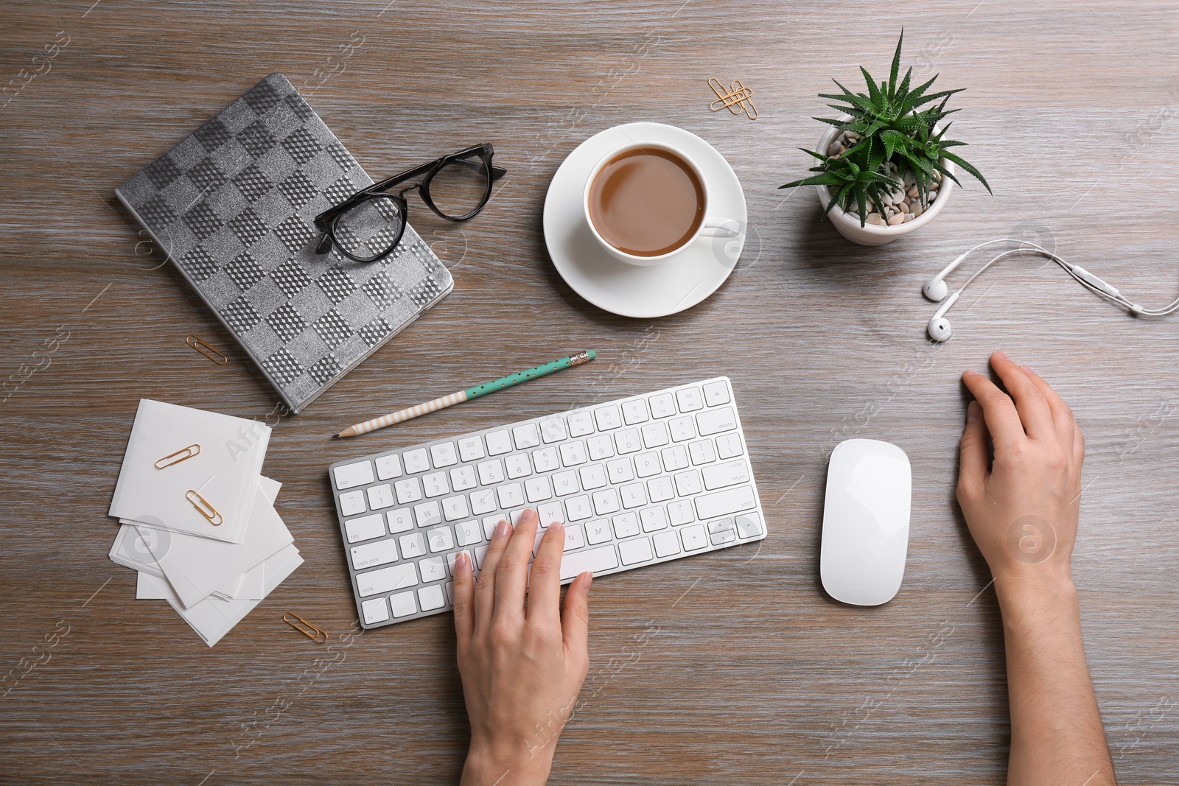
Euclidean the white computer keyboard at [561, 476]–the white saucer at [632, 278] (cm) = 14
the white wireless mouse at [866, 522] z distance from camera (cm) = 55
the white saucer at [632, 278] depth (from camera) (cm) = 56
